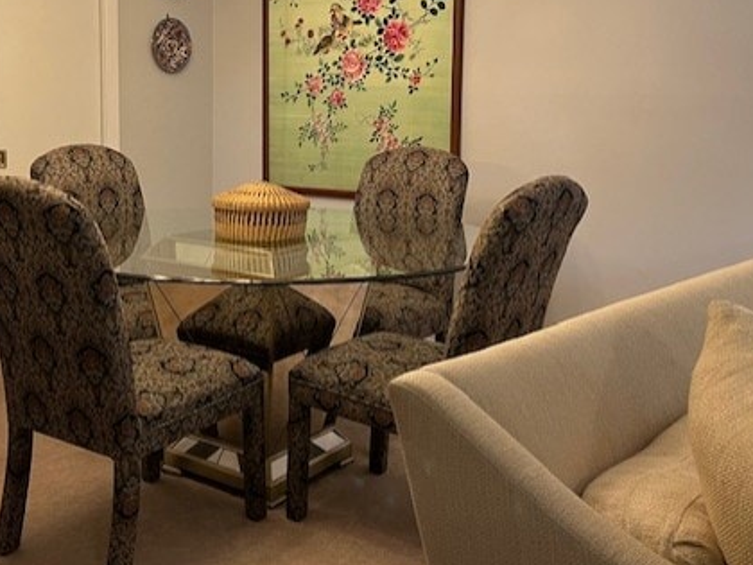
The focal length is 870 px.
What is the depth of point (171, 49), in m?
4.141
